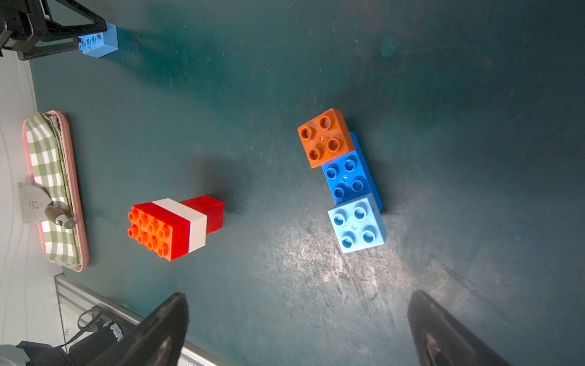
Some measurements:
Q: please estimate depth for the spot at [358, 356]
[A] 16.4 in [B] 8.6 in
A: [B]
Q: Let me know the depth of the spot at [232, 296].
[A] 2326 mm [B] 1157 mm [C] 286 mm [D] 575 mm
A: [C]
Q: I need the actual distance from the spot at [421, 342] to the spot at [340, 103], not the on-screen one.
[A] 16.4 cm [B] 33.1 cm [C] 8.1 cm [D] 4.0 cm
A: [A]
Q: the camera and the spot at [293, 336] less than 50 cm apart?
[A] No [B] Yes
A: [B]
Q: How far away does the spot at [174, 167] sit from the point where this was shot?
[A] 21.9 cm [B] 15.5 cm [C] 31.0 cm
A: [C]
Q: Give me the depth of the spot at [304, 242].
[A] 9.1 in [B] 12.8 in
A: [A]
